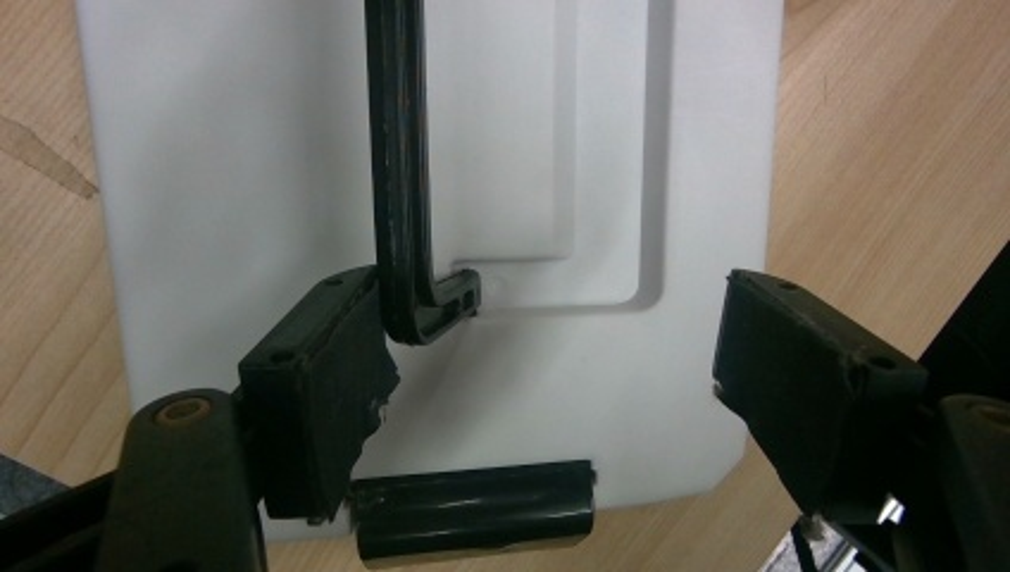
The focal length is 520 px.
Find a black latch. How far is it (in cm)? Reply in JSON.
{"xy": [475, 508], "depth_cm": 14.4}
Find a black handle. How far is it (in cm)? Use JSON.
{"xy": [398, 168], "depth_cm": 8.1}
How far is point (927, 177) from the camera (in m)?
0.183
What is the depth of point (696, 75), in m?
0.140
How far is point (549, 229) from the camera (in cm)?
14.3
